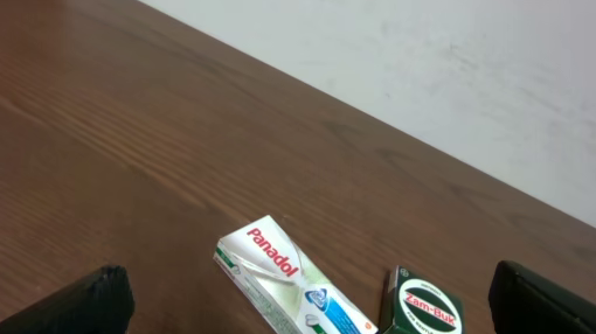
[INFO] Euclidean distance to the green Zam-Buk box located at (422, 331) from fingertips: 22.8 centimeters
[INFO] the white Panadol box located at (324, 328) along-axis distance ahead of gripper: 9.8 centimeters
[INFO] fingertip-to-white Panadol box located at (324, 328) lateral offset: 1.5 centimeters right
